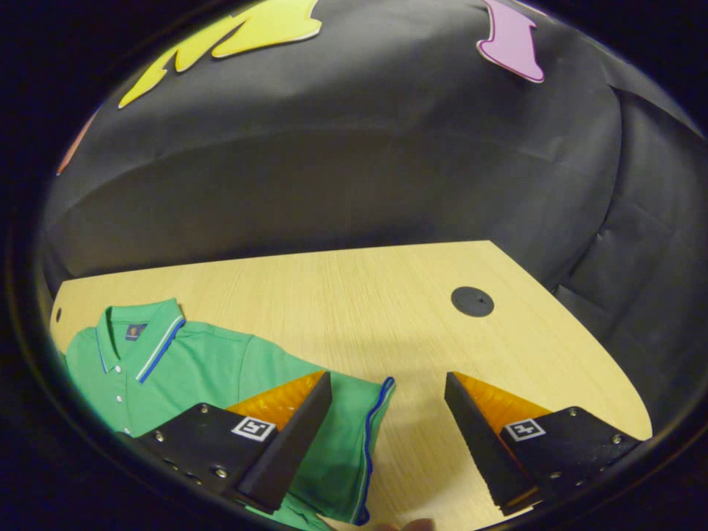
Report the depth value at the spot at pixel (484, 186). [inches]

It's about 12.4 in away.

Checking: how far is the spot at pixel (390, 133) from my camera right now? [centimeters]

I'd say 24.6 cm.

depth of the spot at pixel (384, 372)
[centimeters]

The spot at pixel (384, 372) sits about 17.7 cm away.

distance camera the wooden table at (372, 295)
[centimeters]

The camera is 25.4 cm from the wooden table at (372, 295).

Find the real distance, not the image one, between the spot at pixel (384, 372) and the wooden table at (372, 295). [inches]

Looks like 3.9 in.

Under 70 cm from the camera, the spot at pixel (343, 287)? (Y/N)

Y

